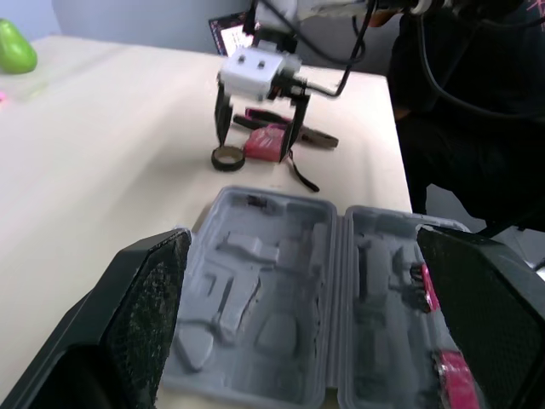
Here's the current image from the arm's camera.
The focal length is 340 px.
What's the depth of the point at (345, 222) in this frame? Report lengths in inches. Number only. 11.9
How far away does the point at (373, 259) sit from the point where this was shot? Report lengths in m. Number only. 0.277
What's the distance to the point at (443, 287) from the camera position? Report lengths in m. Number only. 0.089
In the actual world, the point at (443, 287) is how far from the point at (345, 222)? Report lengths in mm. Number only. 214
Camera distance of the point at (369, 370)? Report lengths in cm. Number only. 21.3
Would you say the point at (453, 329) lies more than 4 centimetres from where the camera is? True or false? true
